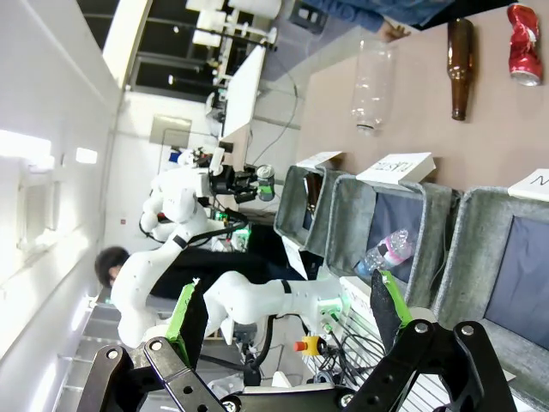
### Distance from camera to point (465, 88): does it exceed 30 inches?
No

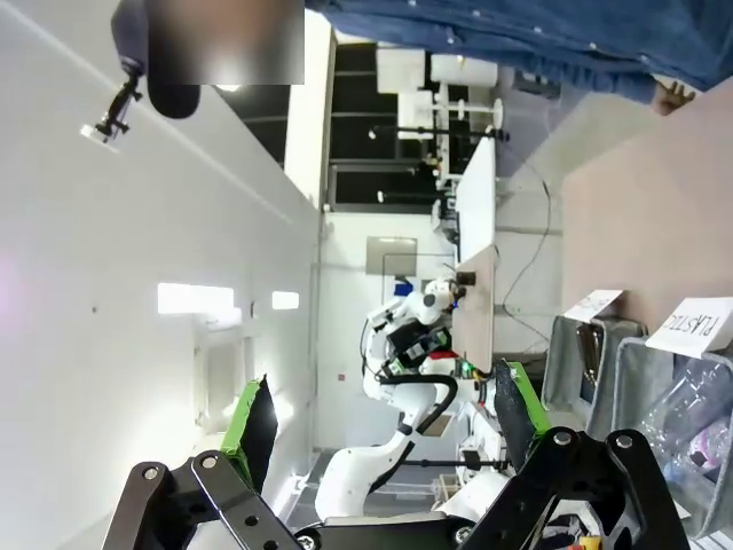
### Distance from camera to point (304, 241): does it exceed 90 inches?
Yes

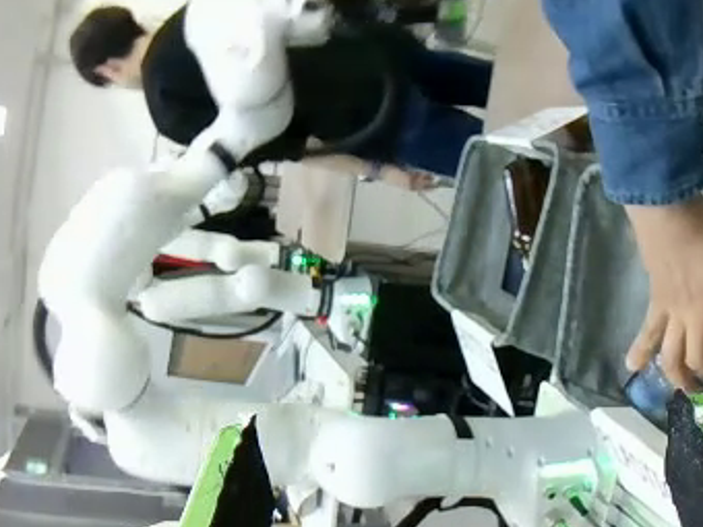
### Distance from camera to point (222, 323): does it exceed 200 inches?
No

